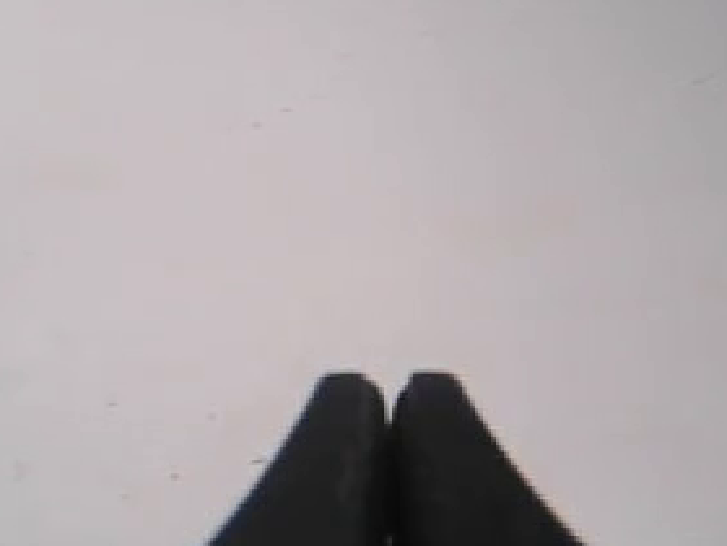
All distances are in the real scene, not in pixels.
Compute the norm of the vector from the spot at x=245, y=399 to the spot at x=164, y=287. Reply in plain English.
Estimated: 63 mm.

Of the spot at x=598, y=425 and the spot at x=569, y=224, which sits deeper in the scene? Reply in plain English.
The spot at x=569, y=224 is the more distant one.

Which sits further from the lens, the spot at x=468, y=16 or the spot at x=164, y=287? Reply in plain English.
The spot at x=468, y=16 is farther.

